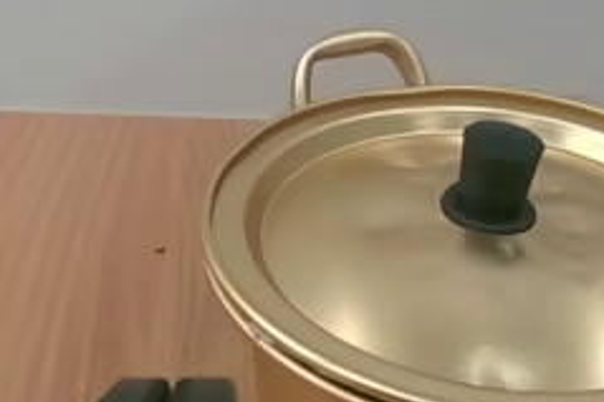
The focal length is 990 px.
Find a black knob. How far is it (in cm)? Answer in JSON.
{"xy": [501, 152], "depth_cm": 26.9}
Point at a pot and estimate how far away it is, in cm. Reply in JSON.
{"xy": [511, 304], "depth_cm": 25.3}
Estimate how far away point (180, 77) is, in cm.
48.4
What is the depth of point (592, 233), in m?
0.280
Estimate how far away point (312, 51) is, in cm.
35.4
